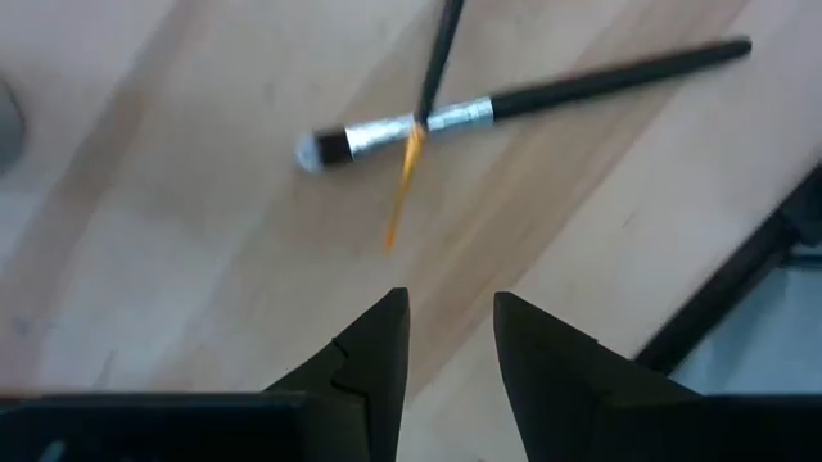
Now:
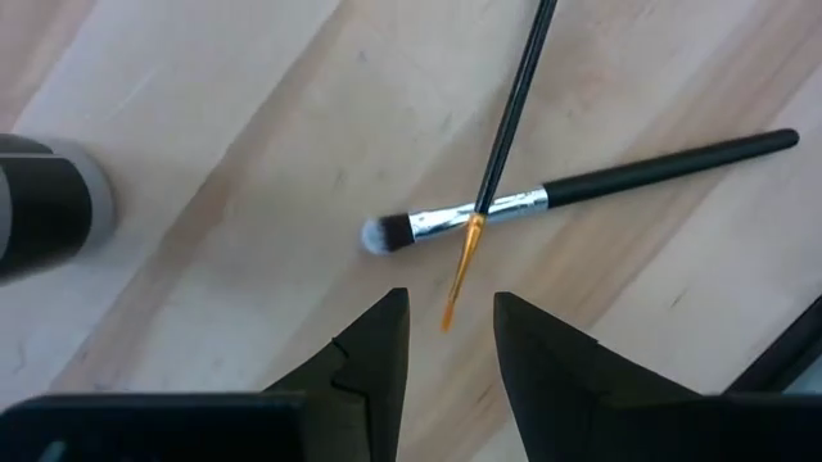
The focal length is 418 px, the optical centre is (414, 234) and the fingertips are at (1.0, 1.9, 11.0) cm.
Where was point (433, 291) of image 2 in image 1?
[376, 209]
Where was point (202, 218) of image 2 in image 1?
[115, 136]
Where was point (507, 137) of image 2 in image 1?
[444, 46]
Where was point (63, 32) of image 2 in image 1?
out of view
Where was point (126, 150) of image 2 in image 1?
[22, 58]
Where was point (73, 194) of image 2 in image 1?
out of view
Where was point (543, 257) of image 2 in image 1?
[491, 176]
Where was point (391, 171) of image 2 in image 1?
[324, 82]
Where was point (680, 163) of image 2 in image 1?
[633, 73]
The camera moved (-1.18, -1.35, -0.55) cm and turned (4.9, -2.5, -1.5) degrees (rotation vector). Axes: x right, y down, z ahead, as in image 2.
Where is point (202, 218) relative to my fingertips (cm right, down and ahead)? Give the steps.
In image 1: (115, 136)
Lens distortion: small
With the camera's turn undone = (115, 136) rotated by (-4.9, 2.5, 1.5) degrees = (148, 168)
Shift in x = 148 - 202 = -54 px
Pixels from centre = 148 - 414 = -266 px
Depth = (focal length * move right - pixels from centre * move ahead) / shift = (418 * (-1.18) - (-266) * (-0.55)) / (-54) = (-493.24 - 146.3) / (-54) = -639.54 / (-54) = 11.8 cm
Right of the camera = (x - centre x) * depth / focal length = (202 - 414) * 11.8 / 418 = -6.0 cm
Down from the camera = (y - centre y) * depth / focal length = (218 - 234) * 11.8 / 418 = -0.5 cm
Offset = (right, down, depth) - fingertips = (-6.0, -0.5, 11.8) - (1.0, 1.9, 11.0) = (-7.0, -2.4, 0.8) cm
Between the fingers? no
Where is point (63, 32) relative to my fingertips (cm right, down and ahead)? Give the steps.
In image 1: out of view, so can't triangulate
Depth by eye ≈ 10.1 cm
Right of the camera ≈ -8.6 cm
Down from the camera ≈ -5.0 cm
Offset = (right, down, depth) - fingertips = (-8.6, -5.0, 10.1) - (1.0, 1.9, 11.0) = (-9.6, -6.9, -0.9) cm
Between the fingers? no
